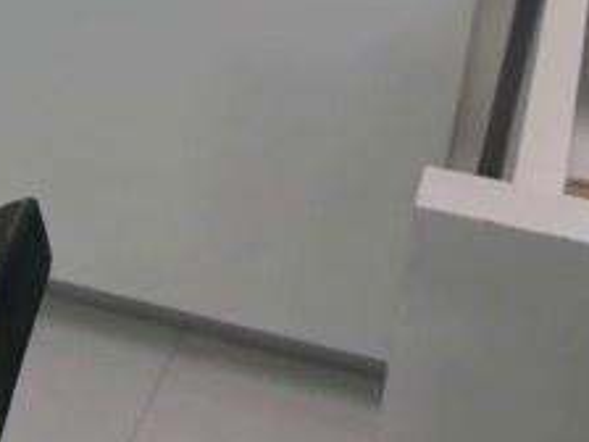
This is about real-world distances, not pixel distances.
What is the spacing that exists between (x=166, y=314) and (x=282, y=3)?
0.40m

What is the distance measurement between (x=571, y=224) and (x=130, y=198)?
0.40 m

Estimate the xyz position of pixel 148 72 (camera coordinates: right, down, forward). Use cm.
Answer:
(-8.5, -8.6, 50.4)

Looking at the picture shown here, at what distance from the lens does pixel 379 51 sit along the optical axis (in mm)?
448

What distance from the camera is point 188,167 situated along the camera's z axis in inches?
21.60

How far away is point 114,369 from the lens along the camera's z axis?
75.7 centimetres

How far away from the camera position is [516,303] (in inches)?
10.18

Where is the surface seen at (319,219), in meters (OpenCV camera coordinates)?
(0.016, 0.000, 0.547)

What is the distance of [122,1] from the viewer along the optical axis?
1.555 feet

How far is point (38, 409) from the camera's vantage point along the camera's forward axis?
0.73 m

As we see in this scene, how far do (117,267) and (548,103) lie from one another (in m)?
0.41

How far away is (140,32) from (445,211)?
0.29 metres

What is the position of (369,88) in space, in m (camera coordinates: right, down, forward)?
(0.041, -0.071, 0.465)

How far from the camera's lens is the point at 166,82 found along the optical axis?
0.51 metres

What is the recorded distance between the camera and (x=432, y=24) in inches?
16.84

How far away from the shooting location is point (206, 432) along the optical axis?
71.8 centimetres

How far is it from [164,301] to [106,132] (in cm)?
16.8
